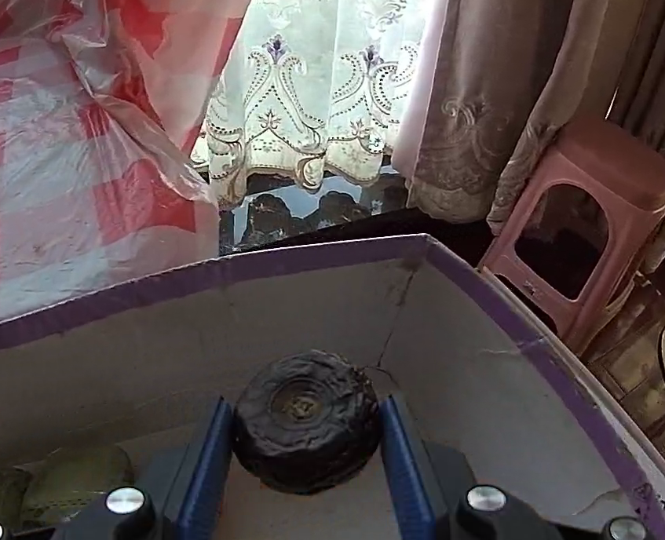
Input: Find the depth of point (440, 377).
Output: 26.7 cm
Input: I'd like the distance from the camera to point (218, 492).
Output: 9.3 cm
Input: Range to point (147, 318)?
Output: 21.0 cm
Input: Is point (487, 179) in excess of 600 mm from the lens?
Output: yes
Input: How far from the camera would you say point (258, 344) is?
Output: 25.6 cm
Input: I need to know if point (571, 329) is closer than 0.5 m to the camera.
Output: no
